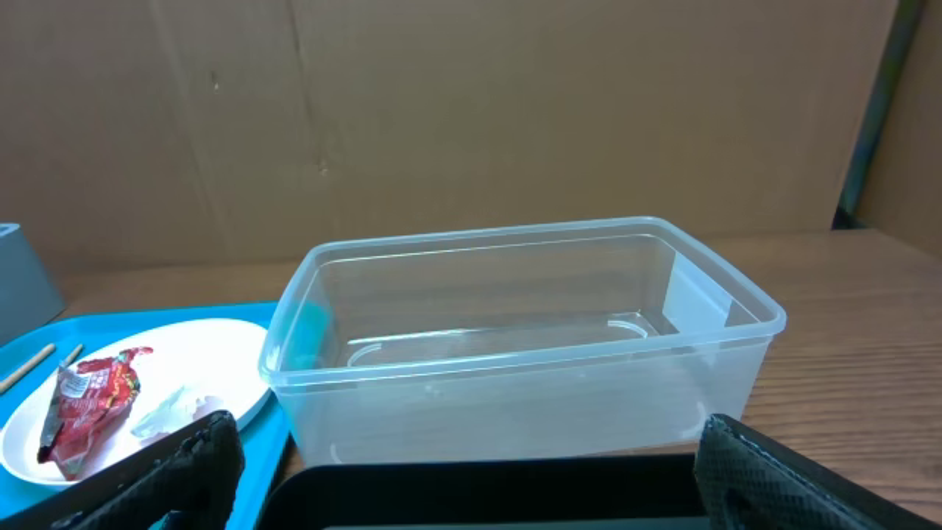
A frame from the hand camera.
If a pan meant to centre the wrapper at (81, 398) went the wrong way, which edge of the view would the wrapper at (81, 398) drift toward, left or right?
Answer: left
Suppose you trimmed away the right half of the picture. Would most of the crumpled white tissue at (168, 412) remain?
Answer: yes
If the camera pans left, does the plate at (221, 354) leave the frame earlier or later than whatever is at the centre right now?
Answer: later
If the wrapper at (81, 398) switched sides relative to the gripper, would it end up on the camera's right?
Answer: yes
